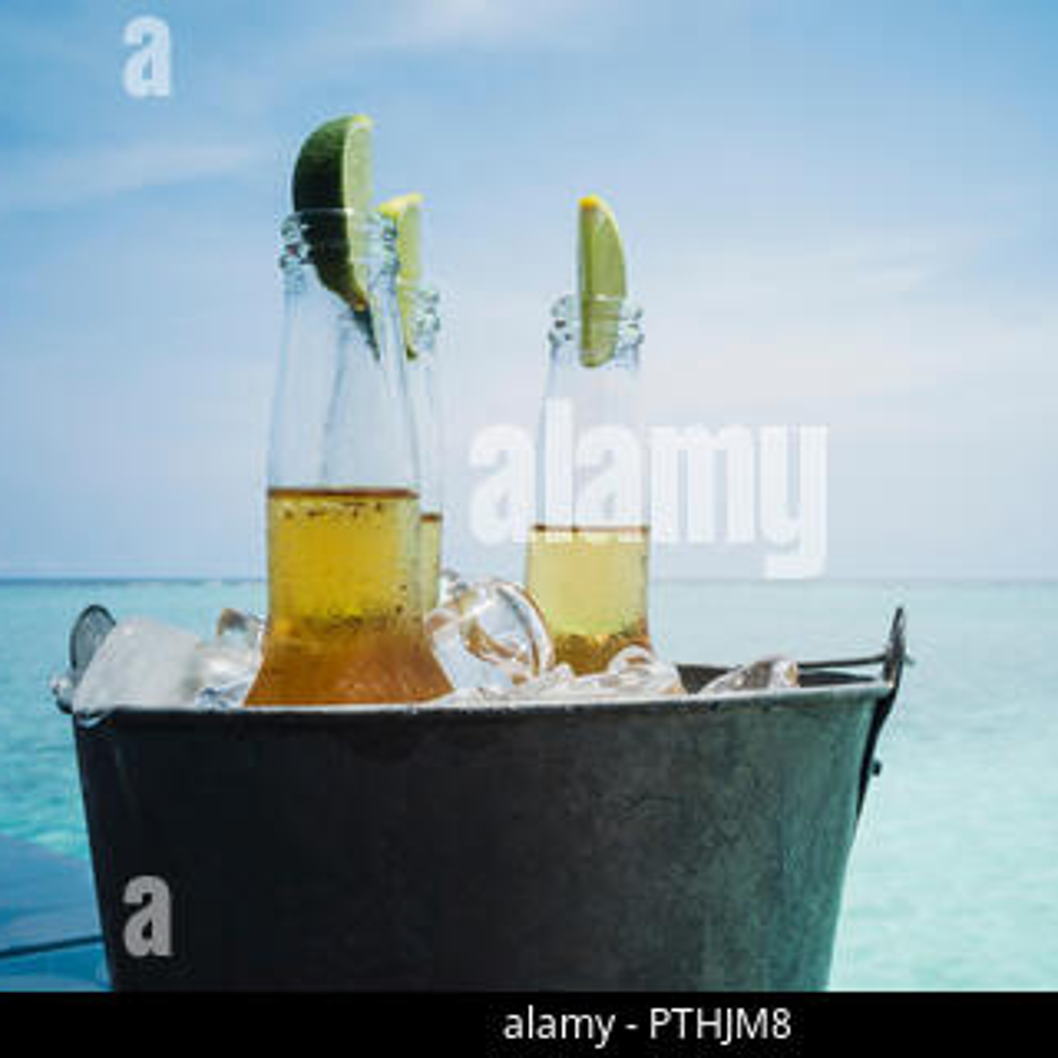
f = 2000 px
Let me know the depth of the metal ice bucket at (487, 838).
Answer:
51 centimeters.
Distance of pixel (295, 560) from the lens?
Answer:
56 centimeters.
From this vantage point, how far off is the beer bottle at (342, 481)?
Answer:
56 centimeters.
